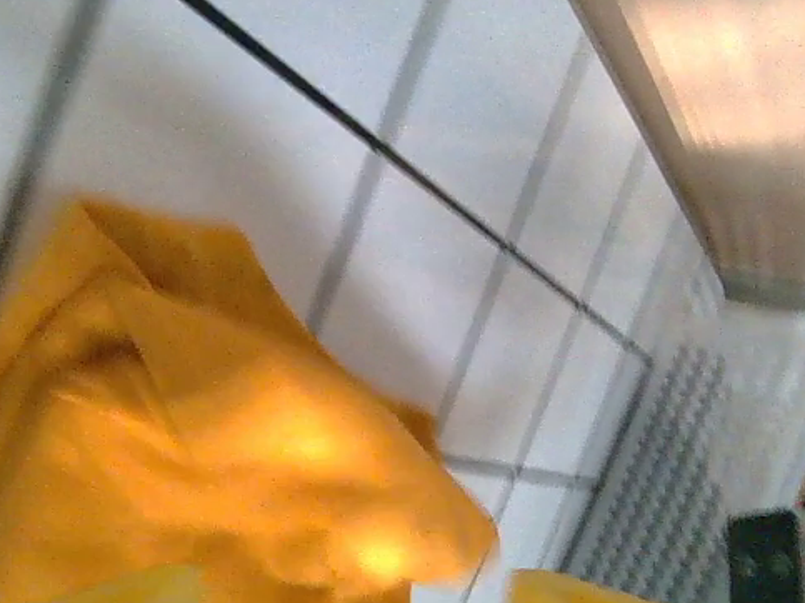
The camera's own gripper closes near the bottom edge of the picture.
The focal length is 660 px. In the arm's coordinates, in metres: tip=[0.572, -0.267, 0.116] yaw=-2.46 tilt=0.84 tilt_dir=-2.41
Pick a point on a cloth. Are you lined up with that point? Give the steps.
Cloth: at (147, 413)
Going straight down, the gripper lands at: (58, 405)
Offset right in the picture ≈ 0.019 m
Offset up in the picture ≈ -0.007 m
Picture right, in the arm's axes = (cos(yaw), sin(yaw)) = (cos(-2.46), sin(-2.46)) = (-0.777, -0.630)
Picture up, in the arm's axes = (-sin(yaw), cos(yaw)) = (0.630, -0.777)
Move = offset right · picture right + offset up · picture up = 0.019 · (-0.777, -0.630) + (-0.007) · (0.630, -0.777) = (-0.019, -0.007) m
New position = tip + move = (0.572, -0.267) + (-0.019, -0.007) = (0.553, -0.274) m
Length of the move = √((-0.019)² + (-0.007)²) = 0.02025 m
Lined up (within 0.02 m)? 0.02025 ≥ 0.02, so no
